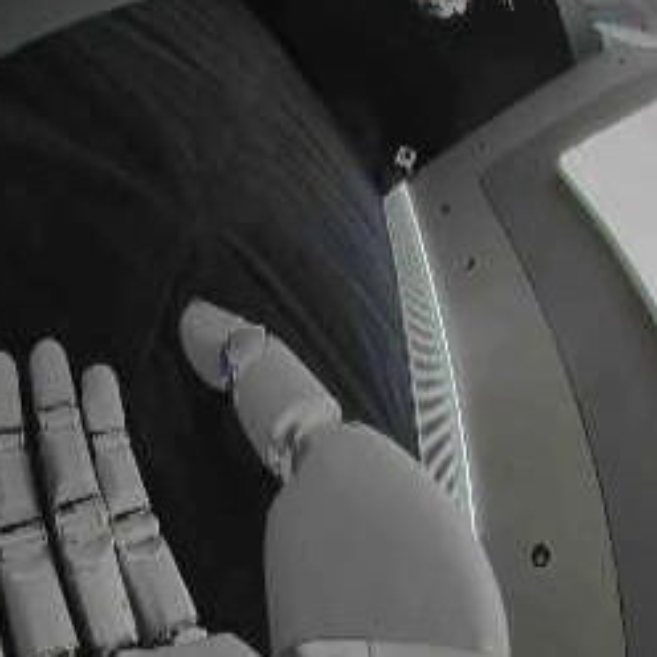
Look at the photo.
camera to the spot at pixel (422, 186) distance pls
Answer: 3.17 meters, roughly.
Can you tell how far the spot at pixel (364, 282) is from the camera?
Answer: Roughly 1.95 meters.
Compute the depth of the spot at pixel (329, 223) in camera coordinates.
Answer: That's 1.81 meters.
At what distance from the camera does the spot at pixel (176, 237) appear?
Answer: It's about 0.84 meters away.
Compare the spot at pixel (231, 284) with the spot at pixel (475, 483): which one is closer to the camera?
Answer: the spot at pixel (231, 284)
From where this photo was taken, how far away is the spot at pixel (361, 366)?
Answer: 1.55 meters or so.
